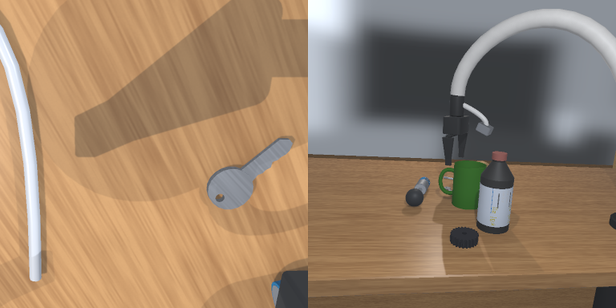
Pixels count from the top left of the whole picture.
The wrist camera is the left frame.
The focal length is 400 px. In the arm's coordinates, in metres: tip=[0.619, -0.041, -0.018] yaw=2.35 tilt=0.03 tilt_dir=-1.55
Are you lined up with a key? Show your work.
Key: at (244, 177)
Going straight down, the gripper lands at: (101, 191)
Gap right in the image ≈ 0.062 m
Gap up in the image ≈ 0.007 m
Image right, in the arm's axes = (cos(yaw), sin(yaw)) = (cos(2.35), sin(2.35)) = (-0.703, 0.711)
Image up, in the arm's axes = (-sin(yaw), cos(yaw)) = (-0.711, -0.703)
Move = gap right × image right + gap up × image up = 0.062 × (-0.703, 0.711) + 0.007 × (-0.711, -0.703) = (-0.049, 0.039) m
New position = tip + move = (0.619, -0.041) + (-0.049, 0.039) = (0.570, -0.002) m
Distance to move = √((-0.049)² + 0.039²) = 0.063 m
Lined up (within 0.02 m)? 0.063 ≥ 0.02, so no
